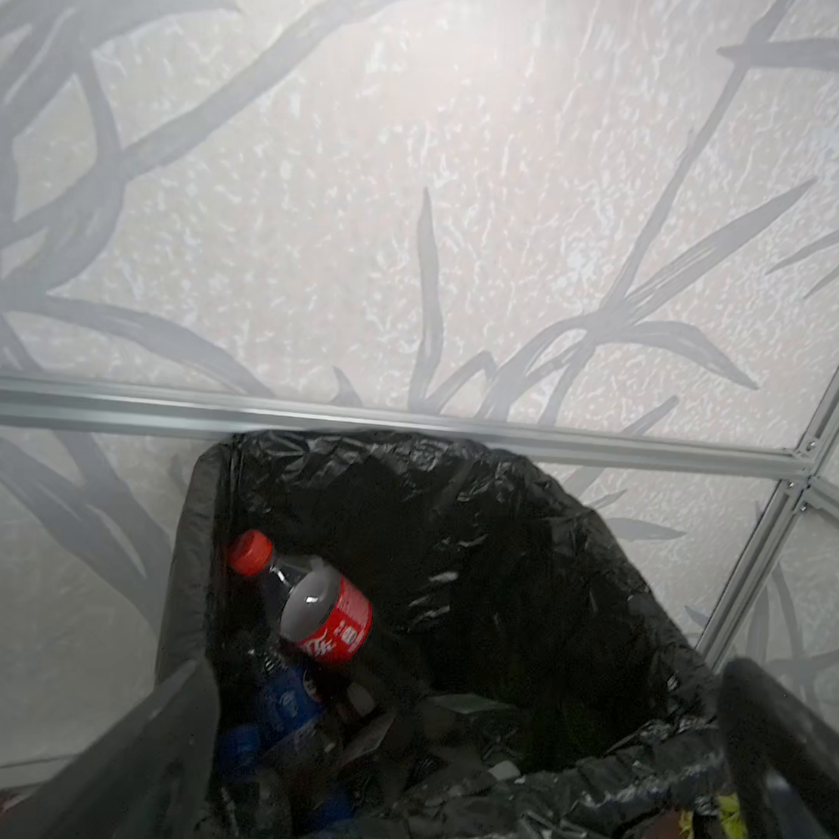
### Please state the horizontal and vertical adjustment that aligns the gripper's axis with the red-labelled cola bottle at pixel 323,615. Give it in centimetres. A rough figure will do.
left 11cm, down 24cm

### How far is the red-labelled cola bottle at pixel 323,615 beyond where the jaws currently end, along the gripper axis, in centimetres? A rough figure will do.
approximately 24cm

